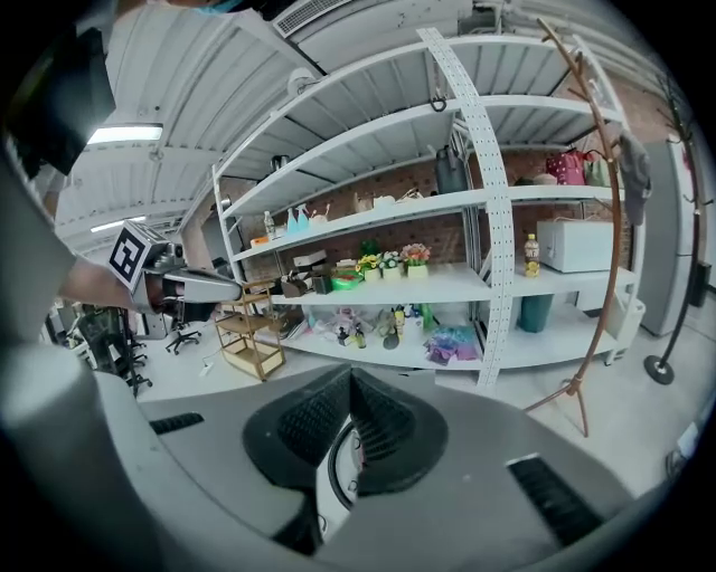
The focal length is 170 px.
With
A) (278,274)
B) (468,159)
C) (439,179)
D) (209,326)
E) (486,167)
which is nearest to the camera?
(486,167)

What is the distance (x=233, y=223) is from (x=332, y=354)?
5.554 ft

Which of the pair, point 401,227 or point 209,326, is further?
point 209,326

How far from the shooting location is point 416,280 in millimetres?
973

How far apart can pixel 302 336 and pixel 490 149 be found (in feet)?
5.709

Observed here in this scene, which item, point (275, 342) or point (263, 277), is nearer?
point (275, 342)

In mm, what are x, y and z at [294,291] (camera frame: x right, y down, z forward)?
(-407, 47, 1140)

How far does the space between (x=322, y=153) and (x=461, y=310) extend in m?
1.479

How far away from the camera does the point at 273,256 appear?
2.040 m

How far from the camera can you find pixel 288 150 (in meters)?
1.243

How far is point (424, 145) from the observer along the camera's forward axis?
848 millimetres

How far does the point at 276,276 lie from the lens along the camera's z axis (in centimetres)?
214.1

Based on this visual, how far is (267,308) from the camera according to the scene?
162.2cm

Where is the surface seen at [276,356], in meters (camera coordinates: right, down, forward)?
(-0.664, 0.630, 1.335)

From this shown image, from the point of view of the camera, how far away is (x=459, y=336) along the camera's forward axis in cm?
89.2

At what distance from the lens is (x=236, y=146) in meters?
1.648

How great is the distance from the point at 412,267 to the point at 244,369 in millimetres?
1593

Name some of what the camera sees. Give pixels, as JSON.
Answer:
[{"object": "hose", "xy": [332, 468]}]
